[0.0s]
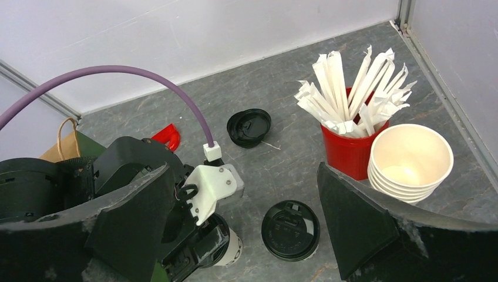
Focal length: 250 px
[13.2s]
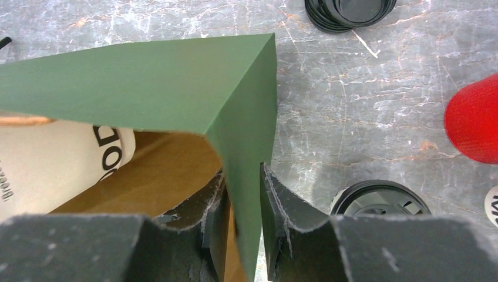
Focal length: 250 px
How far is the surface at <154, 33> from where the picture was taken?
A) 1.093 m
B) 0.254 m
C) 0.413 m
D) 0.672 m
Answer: C
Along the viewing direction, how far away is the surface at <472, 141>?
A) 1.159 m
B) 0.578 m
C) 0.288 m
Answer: C
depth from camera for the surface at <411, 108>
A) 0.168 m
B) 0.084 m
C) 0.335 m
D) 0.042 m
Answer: C
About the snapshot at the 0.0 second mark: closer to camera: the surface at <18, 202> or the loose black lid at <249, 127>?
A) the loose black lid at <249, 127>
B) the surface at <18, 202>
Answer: B
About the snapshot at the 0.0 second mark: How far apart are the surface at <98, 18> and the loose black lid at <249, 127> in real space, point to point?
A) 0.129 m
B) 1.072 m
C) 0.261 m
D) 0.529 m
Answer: D
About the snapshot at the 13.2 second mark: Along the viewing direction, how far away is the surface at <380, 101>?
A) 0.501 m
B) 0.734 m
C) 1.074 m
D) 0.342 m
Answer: D
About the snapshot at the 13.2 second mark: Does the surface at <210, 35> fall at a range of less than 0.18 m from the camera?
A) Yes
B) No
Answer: B
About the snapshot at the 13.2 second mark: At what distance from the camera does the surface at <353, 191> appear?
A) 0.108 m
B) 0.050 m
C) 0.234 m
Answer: C
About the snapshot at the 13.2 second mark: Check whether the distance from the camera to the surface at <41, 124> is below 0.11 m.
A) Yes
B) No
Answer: B
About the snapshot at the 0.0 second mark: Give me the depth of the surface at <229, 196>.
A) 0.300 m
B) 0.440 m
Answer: A
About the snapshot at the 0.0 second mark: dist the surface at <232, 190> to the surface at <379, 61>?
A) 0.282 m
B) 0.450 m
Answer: A
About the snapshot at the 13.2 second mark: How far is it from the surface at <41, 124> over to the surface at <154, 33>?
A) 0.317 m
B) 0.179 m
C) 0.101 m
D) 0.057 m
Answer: A
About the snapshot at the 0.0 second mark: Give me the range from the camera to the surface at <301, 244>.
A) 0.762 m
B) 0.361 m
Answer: B
